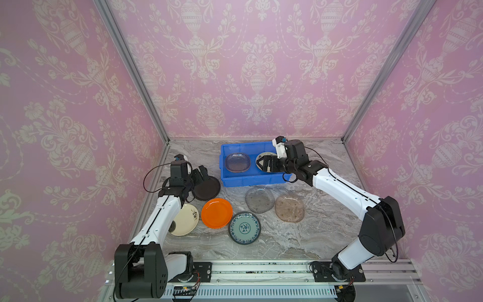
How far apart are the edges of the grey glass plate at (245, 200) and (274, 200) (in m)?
0.15
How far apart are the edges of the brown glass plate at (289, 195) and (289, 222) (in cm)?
13.7
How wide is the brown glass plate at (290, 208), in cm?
14.7
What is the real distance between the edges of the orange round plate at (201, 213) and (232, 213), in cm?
15.3
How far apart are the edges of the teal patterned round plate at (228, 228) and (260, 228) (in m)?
0.15
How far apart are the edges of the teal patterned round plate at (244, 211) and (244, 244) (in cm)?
14.4
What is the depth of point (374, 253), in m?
0.47
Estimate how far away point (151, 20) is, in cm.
76.4
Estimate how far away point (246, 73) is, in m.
0.93
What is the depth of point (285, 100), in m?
1.05
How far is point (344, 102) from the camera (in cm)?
106.3
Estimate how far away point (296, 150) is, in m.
0.64
